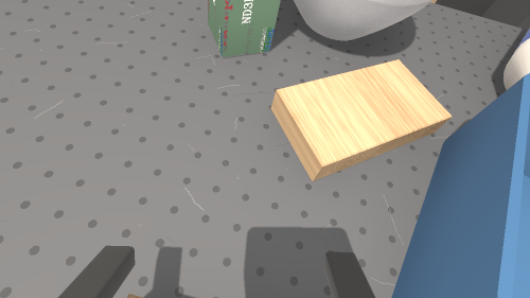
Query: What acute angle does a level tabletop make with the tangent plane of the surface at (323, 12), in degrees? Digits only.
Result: 59
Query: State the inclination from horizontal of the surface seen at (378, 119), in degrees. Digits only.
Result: 0
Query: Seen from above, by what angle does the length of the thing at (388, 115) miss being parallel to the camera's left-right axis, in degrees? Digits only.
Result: 25
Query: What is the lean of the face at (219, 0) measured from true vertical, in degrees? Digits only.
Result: 0
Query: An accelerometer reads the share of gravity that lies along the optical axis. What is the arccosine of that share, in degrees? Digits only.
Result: 32
